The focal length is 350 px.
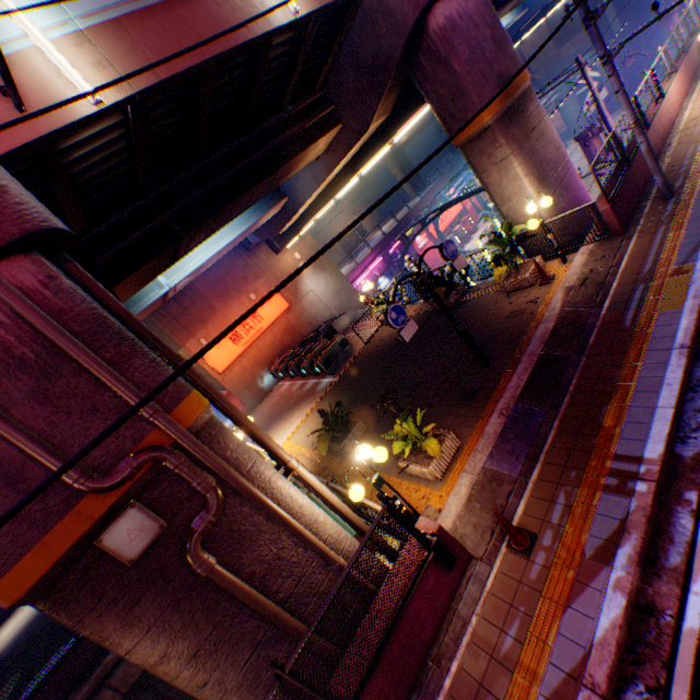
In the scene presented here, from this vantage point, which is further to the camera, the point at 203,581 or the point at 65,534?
the point at 203,581

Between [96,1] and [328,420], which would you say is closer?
[96,1]

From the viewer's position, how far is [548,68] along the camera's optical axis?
40344mm

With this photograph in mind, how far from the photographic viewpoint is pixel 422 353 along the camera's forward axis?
12.5 m

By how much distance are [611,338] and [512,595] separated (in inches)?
217

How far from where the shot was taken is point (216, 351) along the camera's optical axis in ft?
71.6

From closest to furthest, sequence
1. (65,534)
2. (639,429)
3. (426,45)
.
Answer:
(65,534) → (639,429) → (426,45)

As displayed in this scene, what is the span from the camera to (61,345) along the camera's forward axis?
4.40m

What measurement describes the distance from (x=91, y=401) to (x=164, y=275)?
10.8m

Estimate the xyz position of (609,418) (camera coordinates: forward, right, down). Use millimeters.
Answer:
(6141, 4557, 1199)

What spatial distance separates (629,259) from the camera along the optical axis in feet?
29.5

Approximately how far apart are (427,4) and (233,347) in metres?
18.5

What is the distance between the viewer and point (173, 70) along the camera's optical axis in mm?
6402

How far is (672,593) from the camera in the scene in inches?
165

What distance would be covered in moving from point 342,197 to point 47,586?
2412 inches

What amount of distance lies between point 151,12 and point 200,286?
55.1ft

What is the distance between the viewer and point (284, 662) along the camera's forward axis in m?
4.19

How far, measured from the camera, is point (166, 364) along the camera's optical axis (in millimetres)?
5375

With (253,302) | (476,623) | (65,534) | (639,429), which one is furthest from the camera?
(253,302)

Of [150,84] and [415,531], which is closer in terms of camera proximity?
[415,531]

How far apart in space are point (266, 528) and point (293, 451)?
8.07 metres

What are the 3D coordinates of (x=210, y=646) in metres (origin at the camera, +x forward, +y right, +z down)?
(5.15, -2.05, 4.37)

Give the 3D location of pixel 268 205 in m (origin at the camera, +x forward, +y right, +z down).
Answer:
(16.58, -3.86, -6.86)
